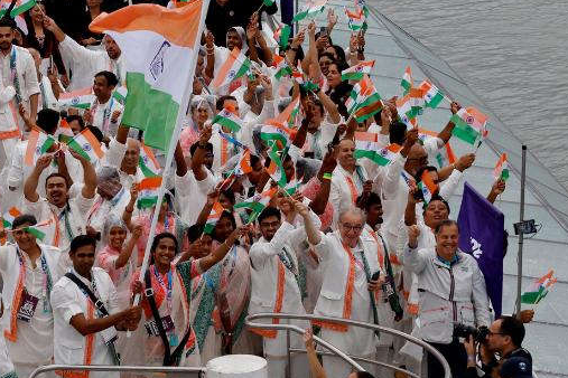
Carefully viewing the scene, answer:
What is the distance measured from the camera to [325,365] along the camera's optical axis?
39.3 feet

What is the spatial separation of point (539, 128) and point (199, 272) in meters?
18.6

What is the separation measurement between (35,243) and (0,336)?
0.70m

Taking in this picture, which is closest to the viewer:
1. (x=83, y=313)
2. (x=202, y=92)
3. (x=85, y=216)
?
(x=83, y=313)

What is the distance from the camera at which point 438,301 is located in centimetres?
1173

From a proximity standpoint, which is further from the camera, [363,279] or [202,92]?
[202,92]

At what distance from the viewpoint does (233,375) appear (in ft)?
30.6

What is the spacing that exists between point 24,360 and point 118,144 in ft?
8.98

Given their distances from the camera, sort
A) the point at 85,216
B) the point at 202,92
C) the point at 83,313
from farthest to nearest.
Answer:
1. the point at 202,92
2. the point at 85,216
3. the point at 83,313

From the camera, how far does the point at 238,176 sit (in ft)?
41.4

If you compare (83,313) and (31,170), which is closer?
(83,313)

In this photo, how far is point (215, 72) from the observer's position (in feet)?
54.0

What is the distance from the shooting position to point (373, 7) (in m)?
33.9

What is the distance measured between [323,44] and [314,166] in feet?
11.1

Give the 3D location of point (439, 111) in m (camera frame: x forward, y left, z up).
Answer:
(25.60, -2.48, 1.24)

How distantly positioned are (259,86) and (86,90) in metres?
1.74

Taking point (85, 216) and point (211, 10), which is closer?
point (85, 216)

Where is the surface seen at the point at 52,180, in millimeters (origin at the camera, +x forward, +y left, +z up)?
(12140, 1771, 64)

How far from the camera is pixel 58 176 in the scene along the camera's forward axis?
12189mm

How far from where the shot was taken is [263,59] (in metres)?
17.4

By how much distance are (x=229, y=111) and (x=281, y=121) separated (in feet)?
1.98

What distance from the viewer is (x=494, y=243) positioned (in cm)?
1176

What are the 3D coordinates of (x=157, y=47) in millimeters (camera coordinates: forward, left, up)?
(12238, 972, 1089)
